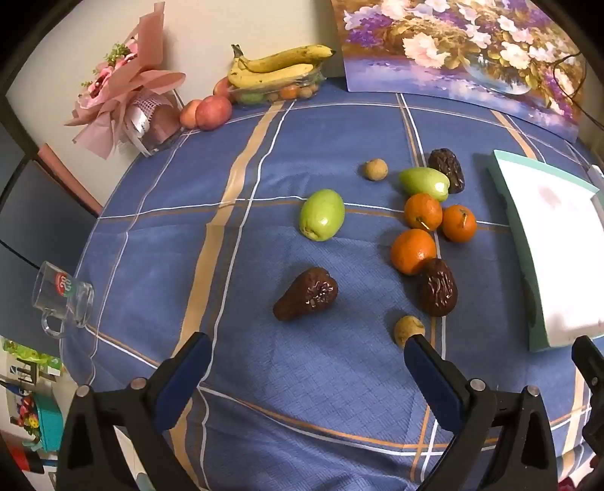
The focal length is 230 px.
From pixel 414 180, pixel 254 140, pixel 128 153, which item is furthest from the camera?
pixel 128 153

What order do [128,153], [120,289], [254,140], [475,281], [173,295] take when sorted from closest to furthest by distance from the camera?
[475,281]
[173,295]
[120,289]
[254,140]
[128,153]

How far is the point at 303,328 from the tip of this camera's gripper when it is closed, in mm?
57

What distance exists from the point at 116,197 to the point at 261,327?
1.576ft

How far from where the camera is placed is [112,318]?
0.775 ft

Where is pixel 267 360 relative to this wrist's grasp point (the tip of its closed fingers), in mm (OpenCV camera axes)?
(-31, 43, 49)

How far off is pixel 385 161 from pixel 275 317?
0.686ft

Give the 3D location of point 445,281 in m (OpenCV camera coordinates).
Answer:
(0.100, 0.011, 0.145)

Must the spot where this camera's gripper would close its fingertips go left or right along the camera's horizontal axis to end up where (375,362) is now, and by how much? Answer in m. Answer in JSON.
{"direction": "right", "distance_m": 0.054}

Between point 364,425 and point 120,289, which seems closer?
point 364,425

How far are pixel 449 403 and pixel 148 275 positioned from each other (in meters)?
0.319

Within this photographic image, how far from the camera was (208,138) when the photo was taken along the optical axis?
0.362 m

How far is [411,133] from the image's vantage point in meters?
0.253

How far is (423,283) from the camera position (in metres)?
0.153

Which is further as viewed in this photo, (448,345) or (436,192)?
(436,192)

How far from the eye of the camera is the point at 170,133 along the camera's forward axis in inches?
15.50

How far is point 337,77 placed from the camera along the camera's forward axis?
1.254ft

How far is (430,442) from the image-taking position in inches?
4.73

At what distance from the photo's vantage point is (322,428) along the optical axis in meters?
0.146

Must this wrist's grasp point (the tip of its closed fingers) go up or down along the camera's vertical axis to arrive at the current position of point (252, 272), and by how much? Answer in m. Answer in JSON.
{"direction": "up", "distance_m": 0.028}

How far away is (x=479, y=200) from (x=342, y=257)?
0.173m

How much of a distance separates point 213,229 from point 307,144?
0.165 metres

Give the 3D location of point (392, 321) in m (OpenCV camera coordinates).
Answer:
(0.069, 0.044, 0.171)

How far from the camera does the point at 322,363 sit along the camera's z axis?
17.0 centimetres

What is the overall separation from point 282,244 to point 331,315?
0.084 meters

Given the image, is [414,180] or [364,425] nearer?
[364,425]

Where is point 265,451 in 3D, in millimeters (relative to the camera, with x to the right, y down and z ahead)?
(-32, 151, 142)
